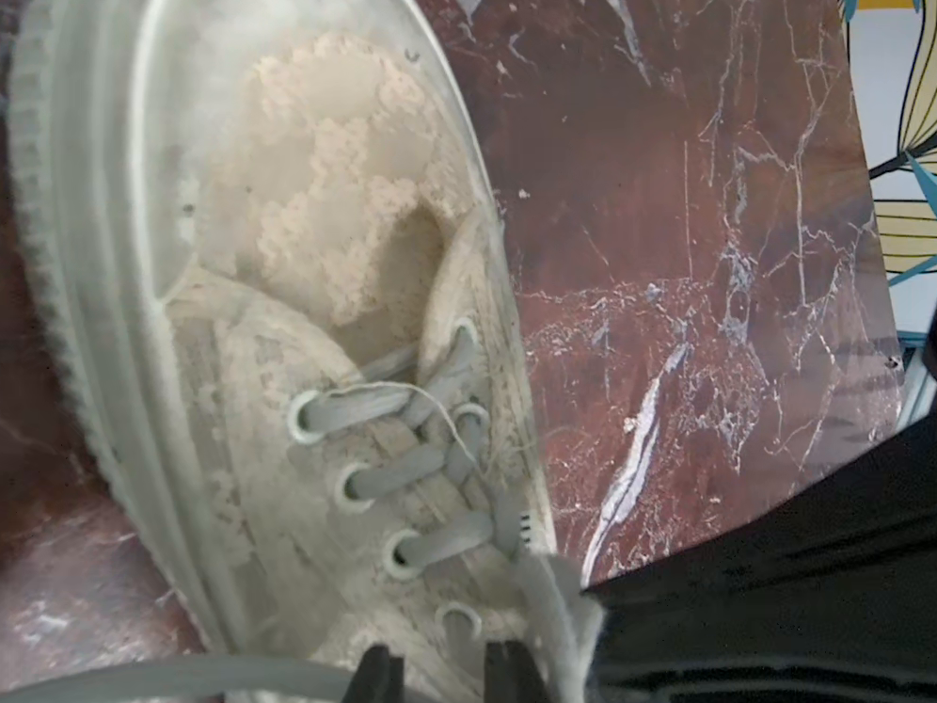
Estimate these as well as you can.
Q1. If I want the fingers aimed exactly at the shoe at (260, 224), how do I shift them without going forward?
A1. 0.034m left and 0.048m up.

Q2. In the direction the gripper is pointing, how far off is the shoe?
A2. 0.050m in the pointing direction.

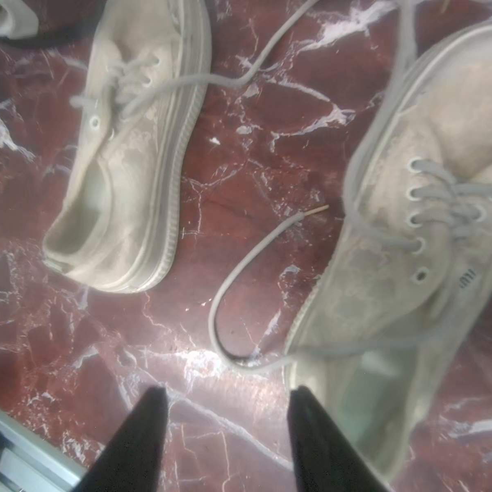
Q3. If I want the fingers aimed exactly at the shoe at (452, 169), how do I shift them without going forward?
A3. 0.133m right and 0.051m up.

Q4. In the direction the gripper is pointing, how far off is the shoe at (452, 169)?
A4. 0.102m in the pointing direction.

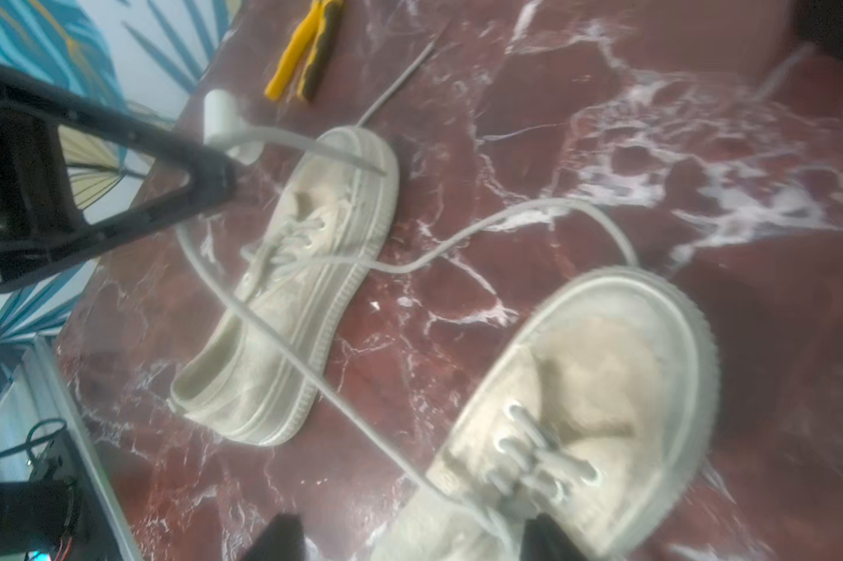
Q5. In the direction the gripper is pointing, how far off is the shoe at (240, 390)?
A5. 0.154m in the pointing direction.

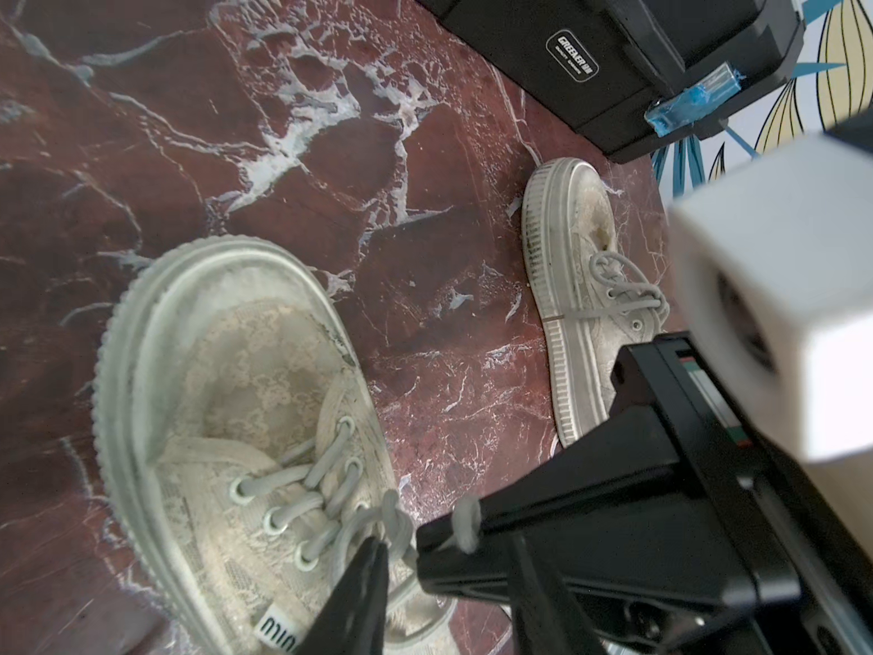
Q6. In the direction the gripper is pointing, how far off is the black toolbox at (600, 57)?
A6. 0.325m in the pointing direction.

